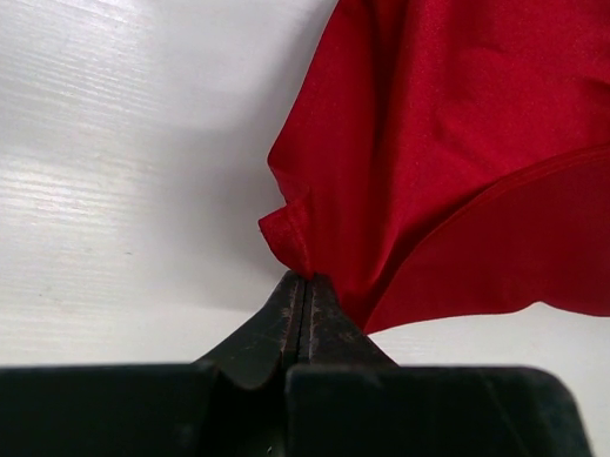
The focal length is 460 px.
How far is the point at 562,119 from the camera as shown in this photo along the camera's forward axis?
221 millimetres

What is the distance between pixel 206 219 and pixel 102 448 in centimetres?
18.2

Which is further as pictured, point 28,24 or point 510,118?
point 510,118

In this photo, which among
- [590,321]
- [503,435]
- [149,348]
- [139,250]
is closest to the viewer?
[503,435]

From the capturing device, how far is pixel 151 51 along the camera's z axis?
17.7 cm

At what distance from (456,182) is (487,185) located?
0.02 m

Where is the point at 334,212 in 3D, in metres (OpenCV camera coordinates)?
(0.013, -0.007, 0.200)

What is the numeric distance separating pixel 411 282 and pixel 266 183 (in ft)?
0.31

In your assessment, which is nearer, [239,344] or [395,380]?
[395,380]

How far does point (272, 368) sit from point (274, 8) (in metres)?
0.15

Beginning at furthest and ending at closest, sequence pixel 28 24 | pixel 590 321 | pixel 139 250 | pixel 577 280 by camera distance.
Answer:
pixel 590 321
pixel 577 280
pixel 139 250
pixel 28 24

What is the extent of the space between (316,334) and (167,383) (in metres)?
0.06

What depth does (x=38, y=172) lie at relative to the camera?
18.7 centimetres

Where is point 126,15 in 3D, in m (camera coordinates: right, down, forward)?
(-0.066, -0.078, 0.171)

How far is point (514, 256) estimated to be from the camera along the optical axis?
247 mm

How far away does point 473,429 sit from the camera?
1.20 inches

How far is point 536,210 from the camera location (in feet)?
0.78

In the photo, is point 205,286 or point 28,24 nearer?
point 28,24

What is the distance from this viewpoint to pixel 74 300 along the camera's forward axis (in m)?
0.21

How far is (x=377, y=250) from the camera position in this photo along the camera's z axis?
0.709 feet

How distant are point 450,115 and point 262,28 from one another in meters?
0.09

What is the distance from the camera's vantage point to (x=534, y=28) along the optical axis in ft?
0.64

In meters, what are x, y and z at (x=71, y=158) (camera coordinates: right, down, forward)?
(-0.093, -0.028, 0.187)
